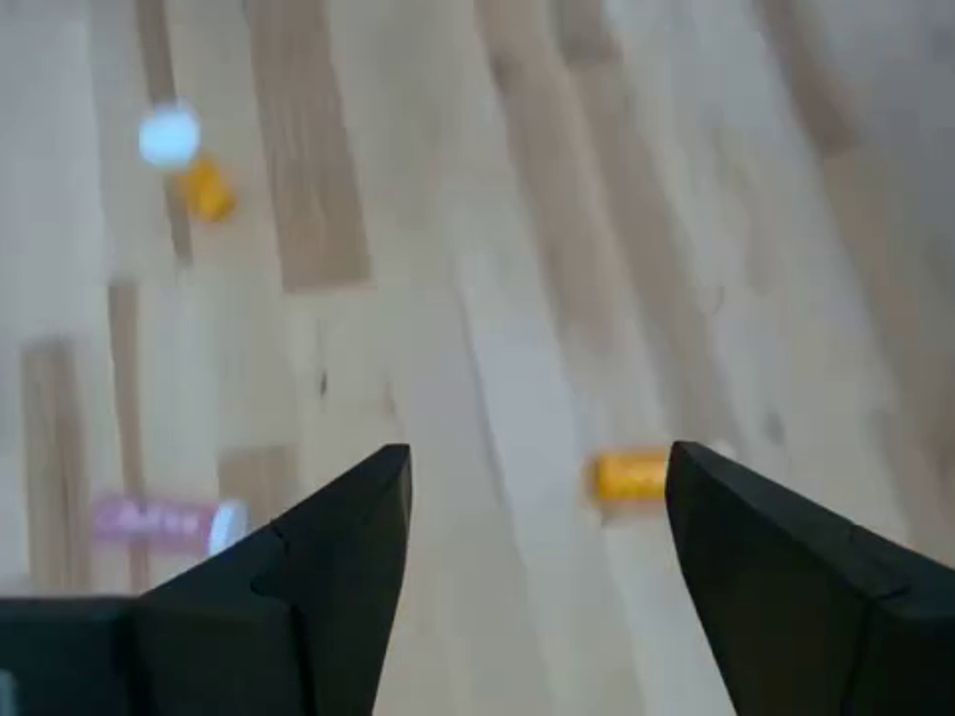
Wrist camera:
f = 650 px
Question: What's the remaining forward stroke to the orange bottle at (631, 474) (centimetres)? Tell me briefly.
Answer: I'd say 17.2 centimeters.

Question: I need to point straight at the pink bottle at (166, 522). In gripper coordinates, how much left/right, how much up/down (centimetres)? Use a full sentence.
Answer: It's 16.0 centimeters left and 12.2 centimeters down in the gripper's frame.

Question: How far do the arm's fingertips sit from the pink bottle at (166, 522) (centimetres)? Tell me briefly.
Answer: Distance is 25.7 centimeters.

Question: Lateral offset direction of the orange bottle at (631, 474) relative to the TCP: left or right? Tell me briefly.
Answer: Confirmed: right.

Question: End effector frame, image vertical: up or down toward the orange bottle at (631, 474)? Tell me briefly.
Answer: Looks like down.

